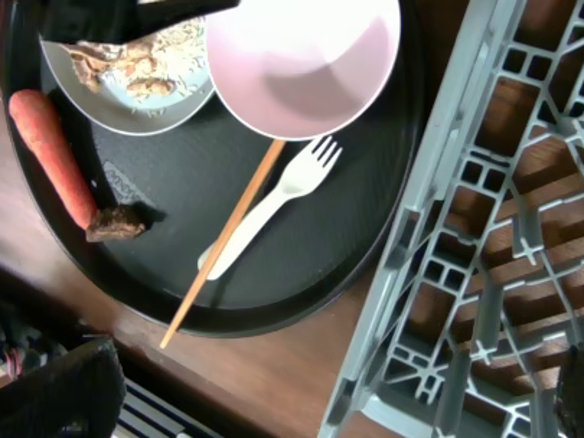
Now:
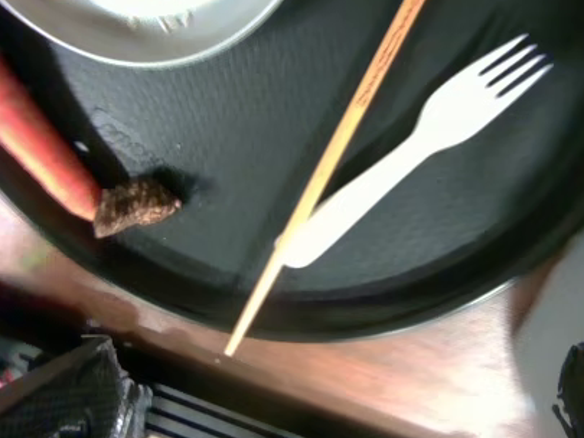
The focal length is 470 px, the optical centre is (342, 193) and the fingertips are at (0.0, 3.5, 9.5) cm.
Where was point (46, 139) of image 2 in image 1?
[72, 174]
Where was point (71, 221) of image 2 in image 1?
[77, 233]
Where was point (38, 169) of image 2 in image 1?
[62, 192]
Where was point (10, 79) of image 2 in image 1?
[60, 137]
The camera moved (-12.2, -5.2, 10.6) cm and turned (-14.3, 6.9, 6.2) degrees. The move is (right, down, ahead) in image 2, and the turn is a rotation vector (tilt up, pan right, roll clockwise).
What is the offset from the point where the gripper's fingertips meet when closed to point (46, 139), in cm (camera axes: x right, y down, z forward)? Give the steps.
In image 1: (72, 174)
Lens distortion: small
Corrected for the turn = (72, 174) rotated by (14.3, -6.9, -6.2) degrees = (-29, 83)
Shift in x = -29 - 46 = -75 px
Pixels from centre = -29 - 342 = -371 px
Depth = (focal length × move right - pixels from centre × move ahead) / shift = (470 × (-12.2) - (-371) × 10.6) / (-75) = (-5734 - (-3932.6)) / (-75) = -1801.4 / (-75) = 24.0 cm
Right of the camera ≈ -15.3 cm
Down from the camera ≈ -2.8 cm
From the fingertips = (right, down, depth) - fingertips = (-15.3, -2.8, 24.0) - (0.0, 3.5, 9.5) = (-15.3, -6.3, 14.5) cm
Between the fingers? no
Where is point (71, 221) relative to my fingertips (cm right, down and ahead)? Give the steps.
In image 1: (77, 233)
Lens distortion: small
Corrected for the turn = (77, 233) rotated by (14.3, -6.9, -6.2) degrees = (-4, 148)
Shift in x = -4 - 71 = -75 px
Pixels from centre = -4 - 342 = -346 px
Depth = (focal length × move right - pixels from centre × move ahead) / shift = (470 × (-12.2) - (-346) × 10.6) / (-75) = (-5734 - (-3667.6)) / (-75) = -2066.4 / (-75) = 27.6 cm
Right of the camera = (x - centre x) × depth / focal length = (71 - 342) × 27.6 / 470 = -15.9 cm
Down from the camera = (y - centre y) × depth / focal length = (221 - 193) × 27.6 / 470 = 1.6 cm
From the fingertips = (right, down, depth) - fingertips = (-15.9, 1.6, 27.6) - (0.0, 3.5, 9.5) = (-15.9, -1.9, 18.1) cm
Between the fingers? no
